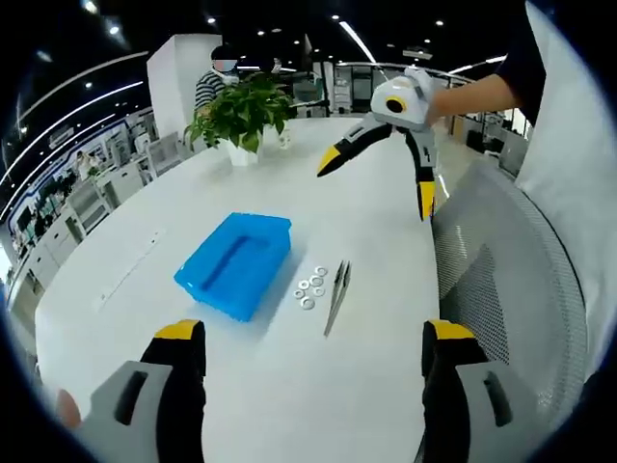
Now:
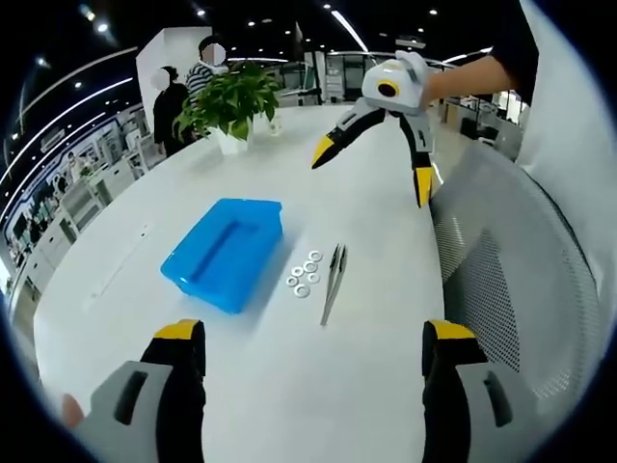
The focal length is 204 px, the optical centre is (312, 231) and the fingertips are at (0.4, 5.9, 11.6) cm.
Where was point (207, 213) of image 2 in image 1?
[219, 226]
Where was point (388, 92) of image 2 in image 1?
[396, 108]
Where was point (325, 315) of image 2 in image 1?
[328, 326]
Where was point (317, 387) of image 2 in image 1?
[320, 393]
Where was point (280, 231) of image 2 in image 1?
[288, 246]
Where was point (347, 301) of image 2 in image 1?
[350, 314]
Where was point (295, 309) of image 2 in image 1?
[301, 320]
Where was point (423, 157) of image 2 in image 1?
[427, 172]
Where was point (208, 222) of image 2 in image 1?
[220, 235]
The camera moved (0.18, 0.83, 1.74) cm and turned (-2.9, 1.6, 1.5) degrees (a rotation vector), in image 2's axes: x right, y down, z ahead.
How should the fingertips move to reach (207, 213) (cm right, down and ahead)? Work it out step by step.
In image 1: (219, 226)
Lens distortion: small
With the camera's turn undone = (219, 226) rotated by (2.9, -1.6, -1.5) degrees = (212, 218)
Parallax in x = 212 − 207 = 5 px, too small to triangulate
Depth ≈ 29.6 cm
Right of the camera ≈ -16.8 cm
Down from the camera ≈ -2.9 cm
Offset = (right, down, depth) − fingertips = (-16.8, -2.9, 29.6) − (0.4, 5.9, 11.6) = (-17.2, -8.8, 18.0) cm
Would the fingertips close on that exact spot? no
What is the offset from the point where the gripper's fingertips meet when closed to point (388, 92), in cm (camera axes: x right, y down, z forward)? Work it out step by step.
In image 1: (396, 108)
Lens distortion: too large to triangulate
Depth ≈ 18.8 cm
Right of the camera ≈ 9.1 cm
Down from the camera ≈ -16.7 cm
Offset = (right, down, depth) − fingertips = (9.1, -16.7, 18.8) − (0.4, 5.9, 11.6) = (8.7, -22.6, 7.2) cm
Would the fingertips close on that exact spot? no
